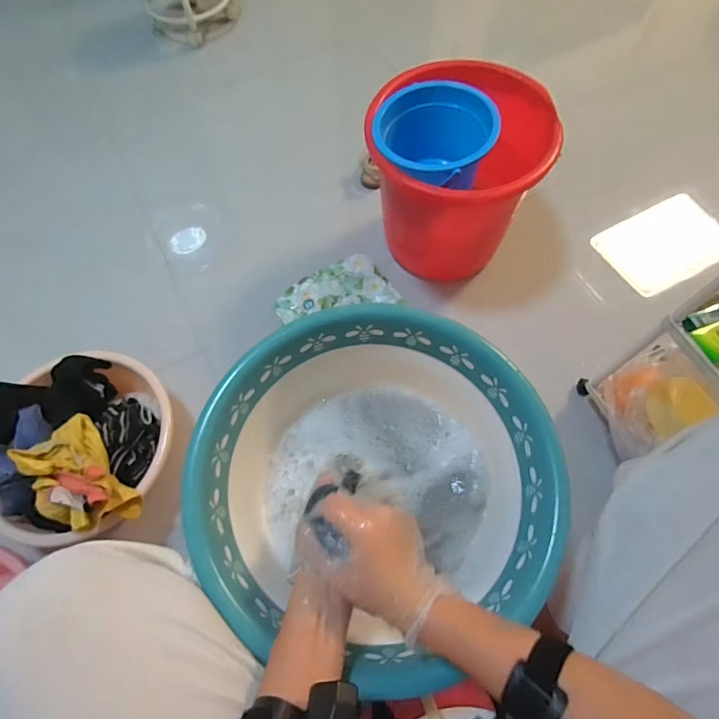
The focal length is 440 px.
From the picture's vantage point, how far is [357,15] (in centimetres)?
204.9

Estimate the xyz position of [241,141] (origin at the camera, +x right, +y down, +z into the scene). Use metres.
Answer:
(-0.524, -0.967, 1.968)

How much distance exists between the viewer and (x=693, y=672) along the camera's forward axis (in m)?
0.338

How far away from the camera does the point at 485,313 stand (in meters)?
1.001

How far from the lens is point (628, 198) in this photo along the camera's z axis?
148.0cm

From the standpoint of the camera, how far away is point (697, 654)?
33.9 centimetres

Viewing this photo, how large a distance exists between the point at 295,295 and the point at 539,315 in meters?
0.527

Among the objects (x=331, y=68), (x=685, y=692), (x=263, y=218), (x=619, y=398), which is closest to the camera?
(x=685, y=692)

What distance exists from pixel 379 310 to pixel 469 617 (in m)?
0.316

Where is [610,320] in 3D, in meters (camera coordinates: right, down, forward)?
(0.499, -0.078, 0.882)

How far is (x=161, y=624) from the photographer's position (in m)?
0.345

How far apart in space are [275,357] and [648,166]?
150.8 centimetres

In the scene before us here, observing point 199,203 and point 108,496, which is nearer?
point 108,496

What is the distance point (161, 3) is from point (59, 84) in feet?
1.517

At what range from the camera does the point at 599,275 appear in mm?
1512

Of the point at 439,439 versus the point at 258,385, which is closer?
the point at 258,385

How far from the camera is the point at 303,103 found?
1.989 m

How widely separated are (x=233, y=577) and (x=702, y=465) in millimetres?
420

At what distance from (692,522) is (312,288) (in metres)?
0.743

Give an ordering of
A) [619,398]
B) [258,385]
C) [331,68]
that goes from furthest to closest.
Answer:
[331,68]
[619,398]
[258,385]

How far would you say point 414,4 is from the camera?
2.210m

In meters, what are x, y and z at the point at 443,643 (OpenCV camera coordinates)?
(0.063, 0.213, 0.332)

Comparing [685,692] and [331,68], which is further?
[331,68]
